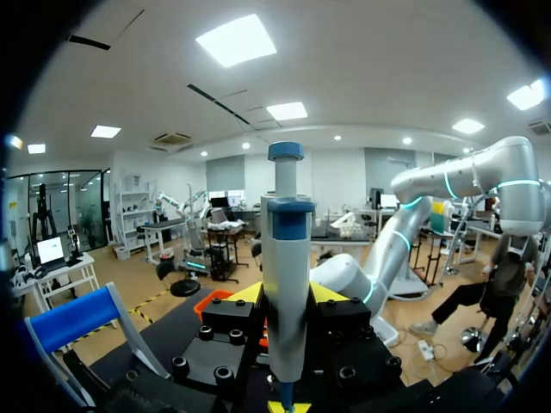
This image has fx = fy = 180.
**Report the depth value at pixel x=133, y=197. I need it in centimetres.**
344.3 cm

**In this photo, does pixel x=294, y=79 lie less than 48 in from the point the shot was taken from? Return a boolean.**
false

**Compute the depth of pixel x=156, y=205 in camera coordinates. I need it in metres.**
2.408 m

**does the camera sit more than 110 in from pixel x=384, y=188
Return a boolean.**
true

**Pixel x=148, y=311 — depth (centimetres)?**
142.4 cm

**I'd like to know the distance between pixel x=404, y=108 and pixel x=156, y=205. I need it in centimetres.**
434.4 cm

